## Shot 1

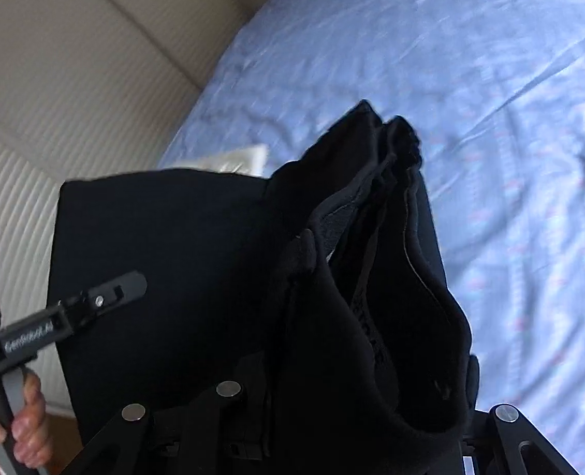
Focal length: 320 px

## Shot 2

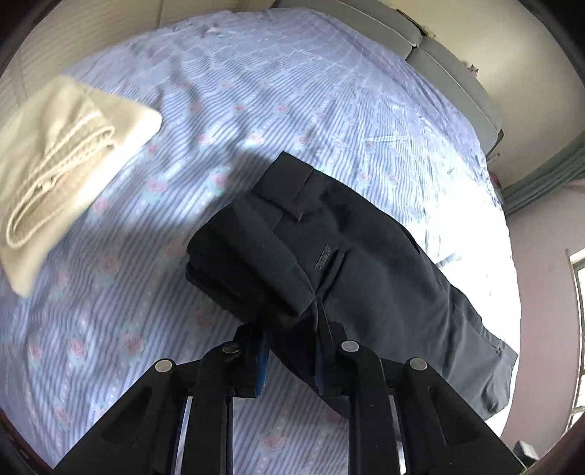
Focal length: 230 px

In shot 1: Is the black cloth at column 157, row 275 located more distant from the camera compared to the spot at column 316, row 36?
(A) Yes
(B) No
B
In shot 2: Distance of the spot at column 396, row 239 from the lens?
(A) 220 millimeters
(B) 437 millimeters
A
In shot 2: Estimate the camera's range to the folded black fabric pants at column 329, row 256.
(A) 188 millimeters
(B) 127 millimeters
A
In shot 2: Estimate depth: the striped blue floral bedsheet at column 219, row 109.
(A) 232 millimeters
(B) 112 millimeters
A
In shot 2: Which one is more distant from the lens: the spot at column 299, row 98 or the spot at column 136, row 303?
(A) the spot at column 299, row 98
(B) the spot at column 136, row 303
A
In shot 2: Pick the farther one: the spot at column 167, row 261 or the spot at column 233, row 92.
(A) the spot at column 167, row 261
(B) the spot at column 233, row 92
B
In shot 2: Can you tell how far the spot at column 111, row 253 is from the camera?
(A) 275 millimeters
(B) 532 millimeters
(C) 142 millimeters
C
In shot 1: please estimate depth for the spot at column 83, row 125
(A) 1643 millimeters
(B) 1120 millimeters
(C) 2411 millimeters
B
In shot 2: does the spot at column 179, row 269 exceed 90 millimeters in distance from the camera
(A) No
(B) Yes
B
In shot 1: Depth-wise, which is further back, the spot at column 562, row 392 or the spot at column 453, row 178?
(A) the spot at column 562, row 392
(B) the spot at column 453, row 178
B
